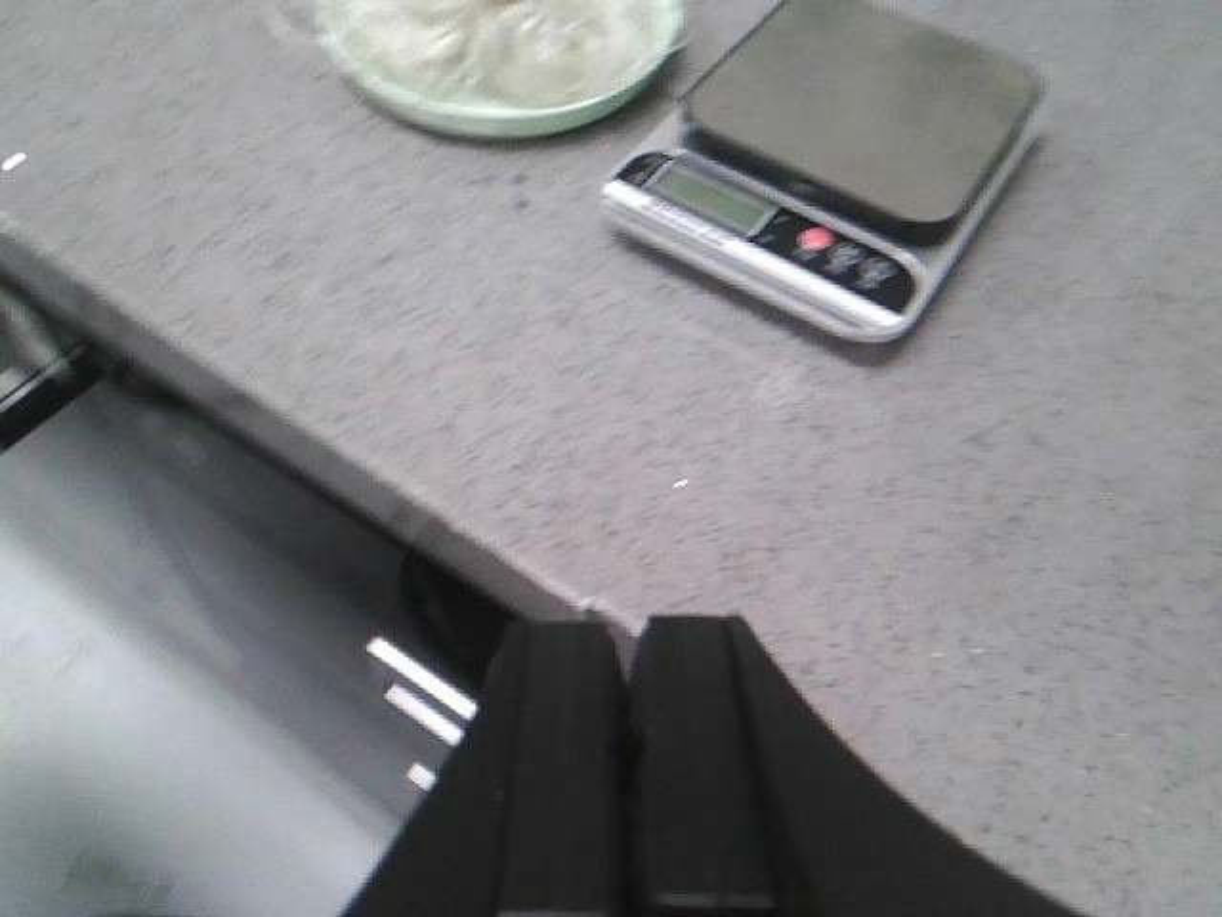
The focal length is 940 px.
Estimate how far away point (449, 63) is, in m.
0.442
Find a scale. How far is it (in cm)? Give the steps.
Position in the image: (825, 172)
Edge pixels: (697, 84), (977, 225)
Size in the image = √((977 − 697)² + (225 − 84)²) = 313 px
Physical size ≈ 14.1 cm
Depth = focal length × physical size ÷ size in the image = 940 × 14.1 ÷ 313 = 42.3 cm
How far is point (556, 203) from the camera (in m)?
0.438
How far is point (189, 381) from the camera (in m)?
0.393
